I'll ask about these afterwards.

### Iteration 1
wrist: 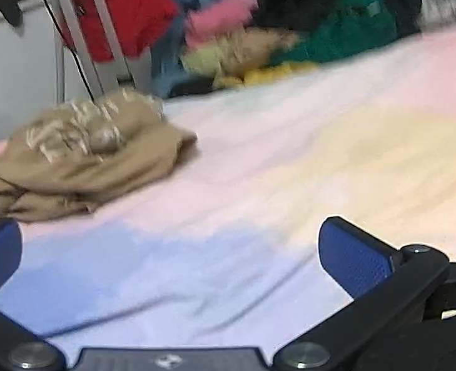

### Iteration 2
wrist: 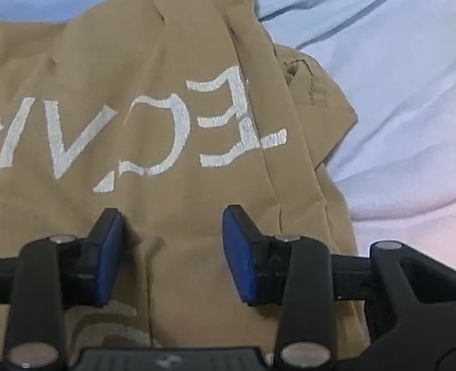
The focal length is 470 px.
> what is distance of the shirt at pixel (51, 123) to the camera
0.177 m
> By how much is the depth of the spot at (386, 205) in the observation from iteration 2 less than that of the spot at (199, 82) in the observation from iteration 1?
1.223 m
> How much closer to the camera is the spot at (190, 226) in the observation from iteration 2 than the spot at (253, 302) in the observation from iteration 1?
0.201 m
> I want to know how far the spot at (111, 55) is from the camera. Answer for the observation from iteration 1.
1.375 m
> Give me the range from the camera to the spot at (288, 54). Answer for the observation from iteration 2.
0.227 m
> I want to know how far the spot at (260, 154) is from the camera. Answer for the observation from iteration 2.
0.154 m
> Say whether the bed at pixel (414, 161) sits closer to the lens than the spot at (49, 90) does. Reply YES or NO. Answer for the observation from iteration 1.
YES
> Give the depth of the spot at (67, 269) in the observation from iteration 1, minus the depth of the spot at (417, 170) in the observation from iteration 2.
0.230 m
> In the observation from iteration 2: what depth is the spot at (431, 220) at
0.171 m
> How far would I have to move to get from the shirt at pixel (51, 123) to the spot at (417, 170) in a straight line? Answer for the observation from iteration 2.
0.152 m
